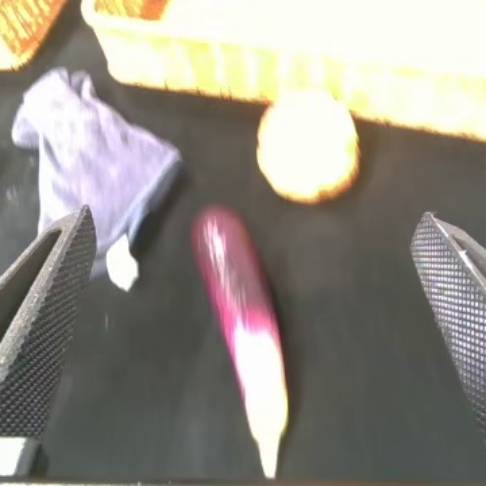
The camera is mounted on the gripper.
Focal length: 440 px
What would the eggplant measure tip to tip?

roughly 159 mm

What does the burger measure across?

roughly 75 mm

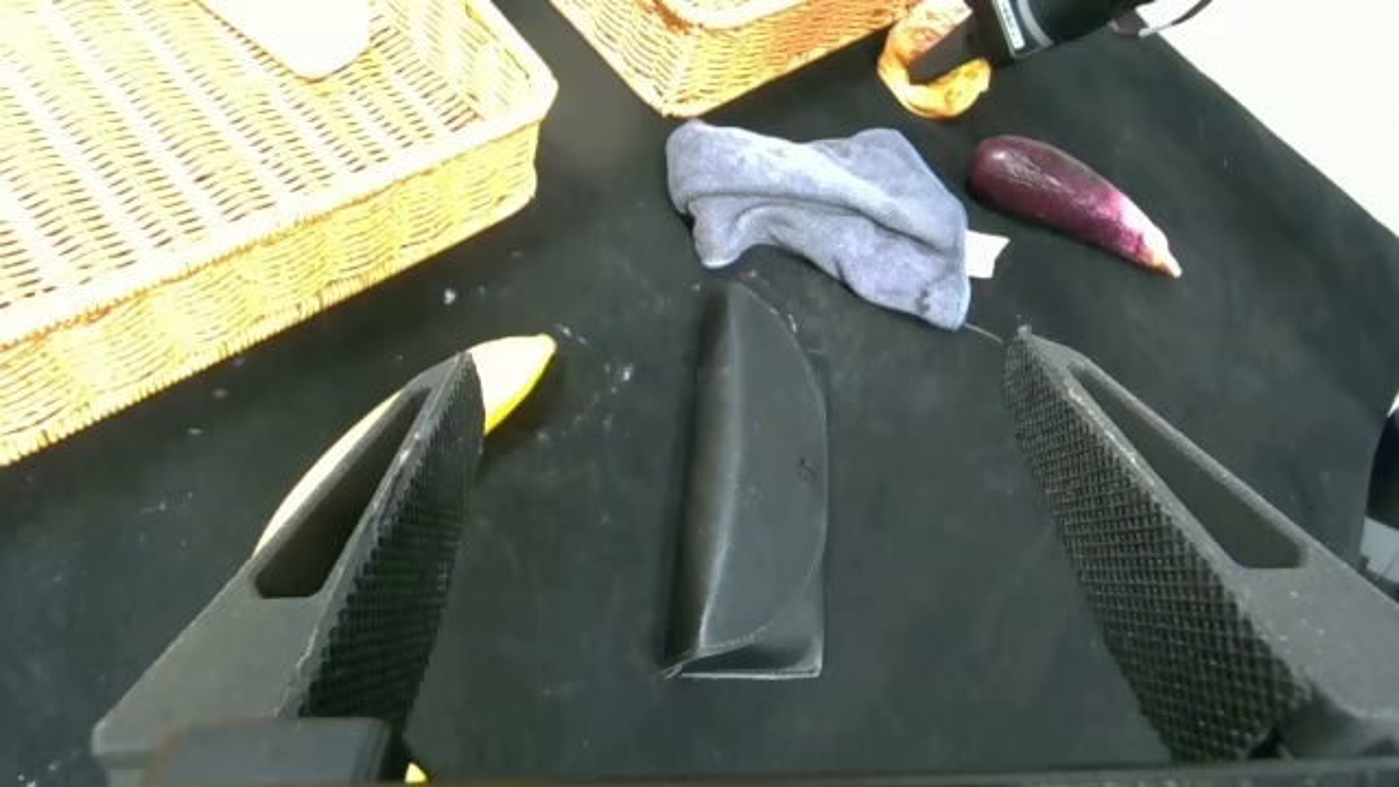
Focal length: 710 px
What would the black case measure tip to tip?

roughly 166 mm

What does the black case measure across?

roughly 61 mm

